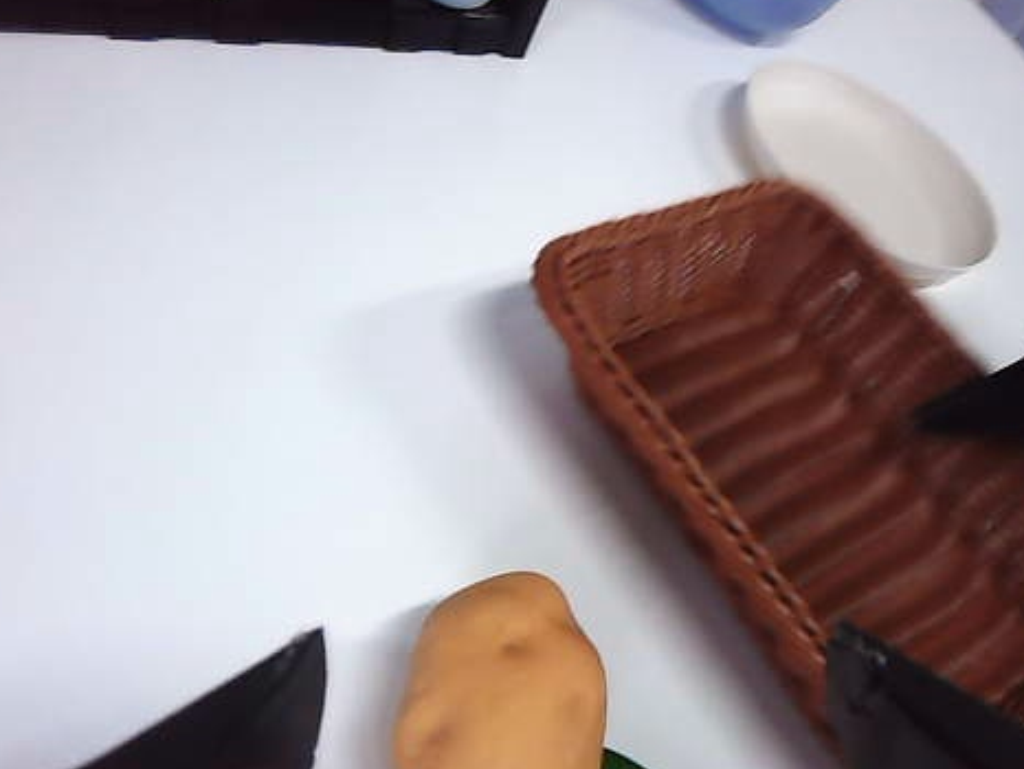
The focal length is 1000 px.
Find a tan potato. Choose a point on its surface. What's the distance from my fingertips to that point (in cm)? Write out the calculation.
Where the fingertips would meet: pixel (578, 662), depth ≈ 13.3 cm
Tan potato: pixel (502, 721), depth ≈ 28.9 cm
Forward = object depth − fingertip depth = 28.9 − 13.3 = 15.6 cm
Right of the fingertips ≈ -2.2 cm
Down from the fingertips ≈ 4.9 cm
Straight-line distance = √(forward² + right² + down²) = √(15.6² + (-2.2)² + 4.9²) = 16.5 cm
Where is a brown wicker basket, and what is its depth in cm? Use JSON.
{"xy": [761, 359], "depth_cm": 51.0}
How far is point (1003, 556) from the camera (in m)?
0.459
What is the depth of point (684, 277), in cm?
48.9
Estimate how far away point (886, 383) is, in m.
0.490
